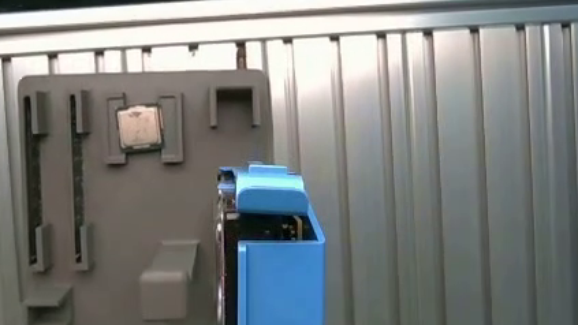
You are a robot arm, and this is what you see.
(1) Please tell me the depth of the grey fixture tray as seen from the camera.
Solution: Roughly 450 millimeters.
(2) Any idea how wide the CPU is?
Solution: Around 34 millimeters, I'd say.
(3) depth of the CPU
Solution: About 438 millimeters.
